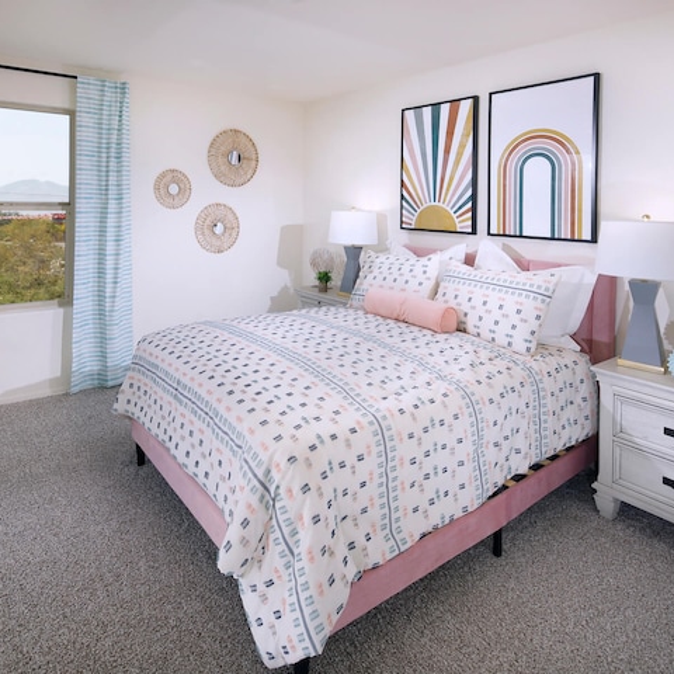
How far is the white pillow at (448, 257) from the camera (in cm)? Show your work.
Opposite edges: (466, 243), (440, 277)
Actual size ≈ 28.3 cm
Apparent size = √((466 - 440)² + (277 - 243)²) = 43 px
Focal length ≈ 540 px
Depth = focal length × actual size / apparent size = 540 × 28.3 / 43 = 355.4 cm
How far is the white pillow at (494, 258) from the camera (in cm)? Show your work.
Opposite edges: (474, 264), (520, 269)
Actual size ≈ 29.1 cm
Apparent size = √((520 - 474)² + (269 - 264)²) = 46 px
Depth = focal length × actual size / apparent size = 540 × 29.1 / 46 = 341.6 cm
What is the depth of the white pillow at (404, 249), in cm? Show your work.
Opposite edges: (389, 249), (416, 254)
Actual size ≈ 20.2 cm
Apparent size = √((416 - 389)² + (254 - 249)²) = 27 px
Depth = focal length × actual size / apparent size = 540 × 20.2 / 27 = 404.0 cm
